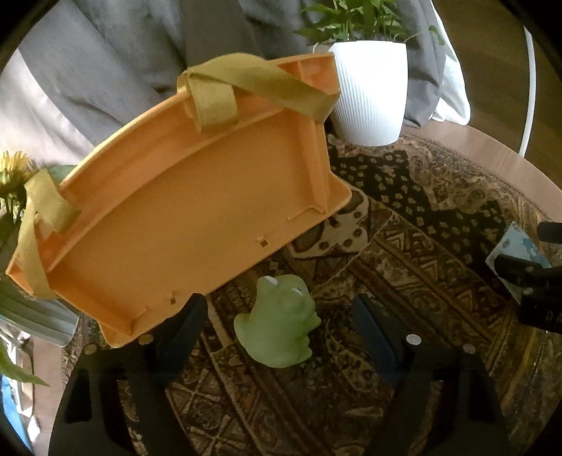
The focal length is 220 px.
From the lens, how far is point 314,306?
121 mm

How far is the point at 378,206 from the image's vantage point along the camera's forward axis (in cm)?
19.5

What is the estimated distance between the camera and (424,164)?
0.218 meters

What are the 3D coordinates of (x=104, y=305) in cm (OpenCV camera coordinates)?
(-14.8, 5.7, 13.2)

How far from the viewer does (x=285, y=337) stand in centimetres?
11.8

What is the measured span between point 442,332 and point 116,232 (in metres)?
0.226

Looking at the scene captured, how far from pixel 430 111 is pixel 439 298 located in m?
0.348

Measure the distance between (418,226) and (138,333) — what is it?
0.272 metres

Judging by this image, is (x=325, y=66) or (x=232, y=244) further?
(x=232, y=244)

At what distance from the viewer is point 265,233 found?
0.183 metres

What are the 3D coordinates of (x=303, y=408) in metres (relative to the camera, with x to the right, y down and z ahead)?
(0.015, 0.106, 0.103)

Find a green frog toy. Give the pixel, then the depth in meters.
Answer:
[279, 323], 0.117 meters

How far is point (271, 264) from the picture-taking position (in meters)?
0.182

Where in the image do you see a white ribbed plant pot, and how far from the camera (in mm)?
(372,92), 200 mm

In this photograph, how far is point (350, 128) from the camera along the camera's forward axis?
26.4 centimetres

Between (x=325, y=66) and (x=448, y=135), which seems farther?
(x=448, y=135)

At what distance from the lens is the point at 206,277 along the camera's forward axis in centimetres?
17.1

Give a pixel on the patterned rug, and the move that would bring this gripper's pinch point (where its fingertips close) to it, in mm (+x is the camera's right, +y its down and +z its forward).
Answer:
(404,218), offset (119, -54, 47)

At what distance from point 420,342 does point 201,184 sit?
0.458 ft

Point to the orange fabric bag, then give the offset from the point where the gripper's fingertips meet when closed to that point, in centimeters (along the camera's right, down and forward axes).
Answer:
[190,210], offset (-5.7, -5.3, 0.1)

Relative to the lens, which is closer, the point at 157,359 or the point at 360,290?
the point at 157,359
